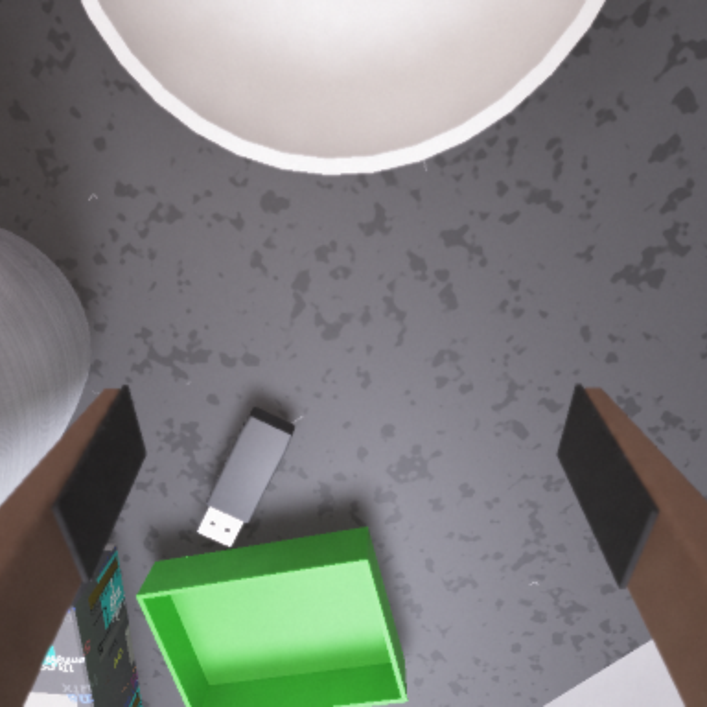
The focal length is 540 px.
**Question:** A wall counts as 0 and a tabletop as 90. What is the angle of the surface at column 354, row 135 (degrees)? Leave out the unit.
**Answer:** 35

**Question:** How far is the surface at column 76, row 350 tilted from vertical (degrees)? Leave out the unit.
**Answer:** 15

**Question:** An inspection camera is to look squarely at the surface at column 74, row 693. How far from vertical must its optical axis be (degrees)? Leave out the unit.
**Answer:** 0

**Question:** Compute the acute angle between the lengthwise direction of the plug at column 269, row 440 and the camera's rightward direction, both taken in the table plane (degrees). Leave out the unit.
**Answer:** 63

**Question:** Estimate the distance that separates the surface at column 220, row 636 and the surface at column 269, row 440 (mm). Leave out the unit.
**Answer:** 87

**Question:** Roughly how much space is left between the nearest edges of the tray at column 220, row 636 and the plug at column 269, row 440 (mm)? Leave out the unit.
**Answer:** 5

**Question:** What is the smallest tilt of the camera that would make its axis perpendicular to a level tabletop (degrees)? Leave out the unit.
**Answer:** 19

